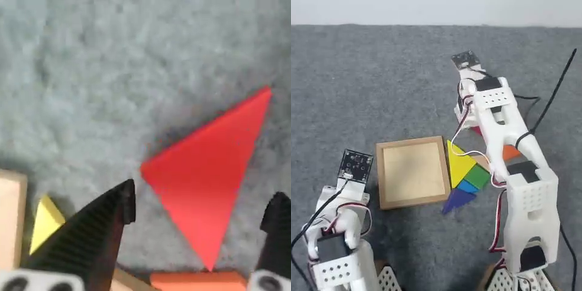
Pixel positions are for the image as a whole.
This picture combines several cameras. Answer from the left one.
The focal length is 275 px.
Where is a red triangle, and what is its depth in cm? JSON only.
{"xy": [207, 175], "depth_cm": 12.9}
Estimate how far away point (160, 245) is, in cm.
15.0
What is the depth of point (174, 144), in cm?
13.2
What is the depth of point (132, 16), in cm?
12.0
